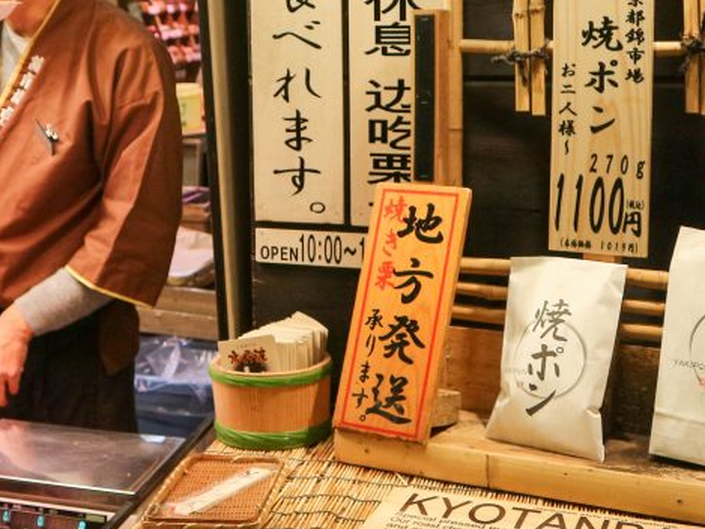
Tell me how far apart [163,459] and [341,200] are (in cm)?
73

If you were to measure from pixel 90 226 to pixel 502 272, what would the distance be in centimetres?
110

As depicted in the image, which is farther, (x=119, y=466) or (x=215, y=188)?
(x=215, y=188)

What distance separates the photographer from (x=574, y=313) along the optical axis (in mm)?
2338

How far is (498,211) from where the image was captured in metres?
2.74

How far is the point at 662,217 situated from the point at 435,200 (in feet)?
1.78

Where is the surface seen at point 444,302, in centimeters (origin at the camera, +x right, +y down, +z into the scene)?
(16, 7, 234)

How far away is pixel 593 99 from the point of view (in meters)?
2.35

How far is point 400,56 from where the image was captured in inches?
106

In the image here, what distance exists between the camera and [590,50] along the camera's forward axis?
234cm

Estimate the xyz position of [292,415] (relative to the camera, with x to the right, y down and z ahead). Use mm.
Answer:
(-122, 294, 2493)

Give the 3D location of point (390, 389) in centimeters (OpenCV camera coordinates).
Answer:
(6, 23, 237)

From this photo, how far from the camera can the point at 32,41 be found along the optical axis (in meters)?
3.00

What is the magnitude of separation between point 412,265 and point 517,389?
0.95 ft

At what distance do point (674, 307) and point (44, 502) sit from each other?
1.18 m

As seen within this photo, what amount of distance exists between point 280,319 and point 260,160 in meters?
0.39

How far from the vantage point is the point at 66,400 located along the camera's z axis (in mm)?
3241

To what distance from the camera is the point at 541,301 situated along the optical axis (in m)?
2.37

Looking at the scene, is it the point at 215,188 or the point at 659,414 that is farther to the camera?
the point at 215,188

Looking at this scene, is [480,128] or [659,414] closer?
[659,414]

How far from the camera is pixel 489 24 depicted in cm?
265
